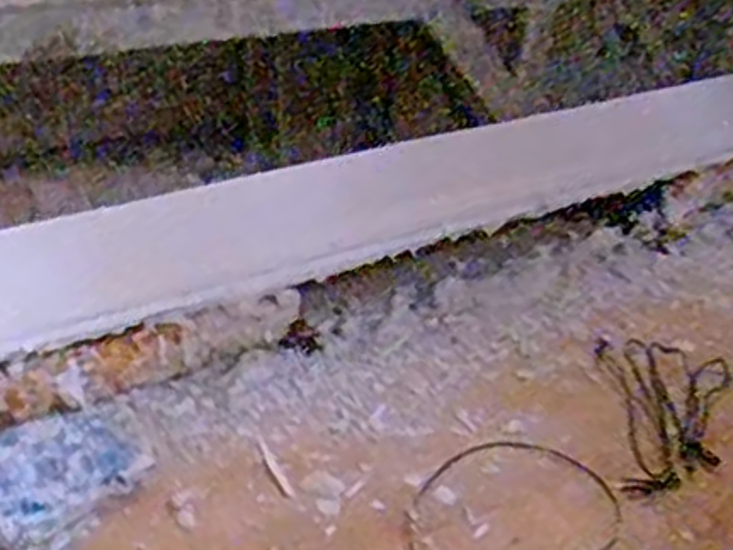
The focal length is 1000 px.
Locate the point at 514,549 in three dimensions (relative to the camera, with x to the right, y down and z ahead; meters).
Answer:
(0.077, 0.143, 0.529)

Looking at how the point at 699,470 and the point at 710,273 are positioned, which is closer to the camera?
the point at 699,470

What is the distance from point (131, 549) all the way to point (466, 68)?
1.648 m

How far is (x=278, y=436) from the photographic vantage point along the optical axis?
58.5cm

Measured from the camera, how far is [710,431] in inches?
24.52

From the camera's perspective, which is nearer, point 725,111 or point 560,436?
point 560,436

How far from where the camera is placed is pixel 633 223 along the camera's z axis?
0.831 meters

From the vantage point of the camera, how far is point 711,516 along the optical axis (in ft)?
1.839

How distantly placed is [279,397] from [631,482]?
21.2cm

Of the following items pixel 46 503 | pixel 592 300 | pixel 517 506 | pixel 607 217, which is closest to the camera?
pixel 46 503

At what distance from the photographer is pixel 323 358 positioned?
2.143 ft

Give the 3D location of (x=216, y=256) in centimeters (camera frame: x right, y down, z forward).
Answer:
(-9.9, -1.2, 65.8)

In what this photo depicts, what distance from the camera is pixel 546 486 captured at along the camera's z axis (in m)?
0.571

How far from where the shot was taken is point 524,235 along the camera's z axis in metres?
0.777

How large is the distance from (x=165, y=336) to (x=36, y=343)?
80 mm

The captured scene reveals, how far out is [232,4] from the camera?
1.564 meters

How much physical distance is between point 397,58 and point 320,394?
1.255 meters

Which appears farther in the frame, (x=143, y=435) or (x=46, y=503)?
(x=143, y=435)

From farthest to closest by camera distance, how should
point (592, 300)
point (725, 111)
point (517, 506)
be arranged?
point (725, 111)
point (592, 300)
point (517, 506)

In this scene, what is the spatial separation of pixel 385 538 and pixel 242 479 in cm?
8.6

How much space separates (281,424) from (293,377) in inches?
1.82

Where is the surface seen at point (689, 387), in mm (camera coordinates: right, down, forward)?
(210, 73, 662)

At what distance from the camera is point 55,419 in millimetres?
547
